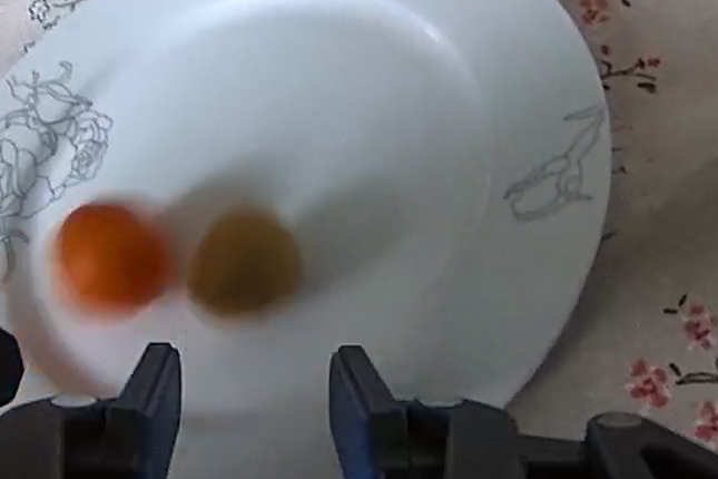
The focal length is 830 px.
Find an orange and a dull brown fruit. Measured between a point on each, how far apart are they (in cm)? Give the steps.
Orange: at (112, 263), depth ≈ 21.9 cm
Dull brown fruit: at (243, 267), depth ≈ 21.3 cm
Difference across the image ≈ 3.5 cm
Depth difference = 21.9 − 21.3 = 0.6 cm
Straight-line distance = √(difference across the image² + depth difference²) = √(3.5² + 0.6²) = 3.6 cm
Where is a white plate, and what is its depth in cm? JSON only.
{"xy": [354, 71], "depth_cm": 24.0}
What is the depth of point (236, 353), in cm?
20.2
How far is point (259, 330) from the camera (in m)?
0.204
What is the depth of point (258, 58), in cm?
25.8
